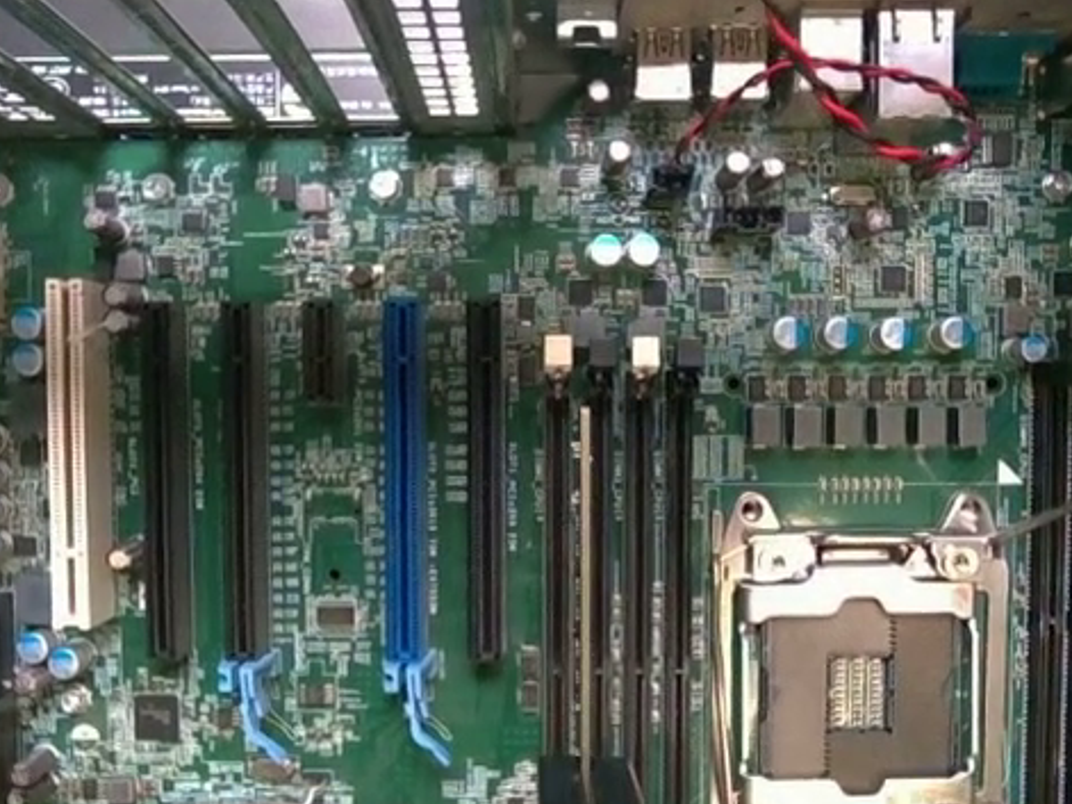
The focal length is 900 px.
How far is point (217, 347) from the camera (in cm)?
23.1
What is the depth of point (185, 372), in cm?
23.0
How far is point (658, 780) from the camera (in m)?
0.23
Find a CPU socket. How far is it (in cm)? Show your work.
Position in the image: (863, 693)
Endpoints: (715, 690), (1009, 690)
Size in pixels = 1009 - 715 = 294 px
True size ≈ 7.7 cm
Distance from the camera = focal length × true size / size in pixels = 900 × 7.7 / 294 = 23.6 cm
